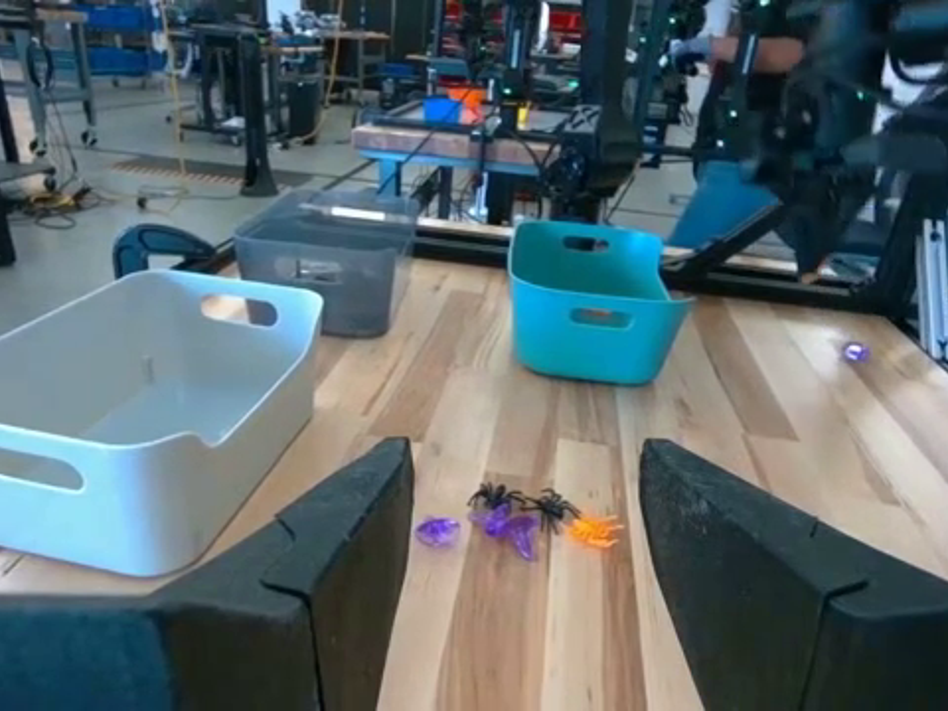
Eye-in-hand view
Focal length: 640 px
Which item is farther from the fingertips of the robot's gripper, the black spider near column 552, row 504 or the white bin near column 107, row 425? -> The white bin
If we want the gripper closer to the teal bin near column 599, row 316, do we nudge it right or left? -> Right
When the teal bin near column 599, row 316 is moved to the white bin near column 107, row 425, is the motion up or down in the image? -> Down
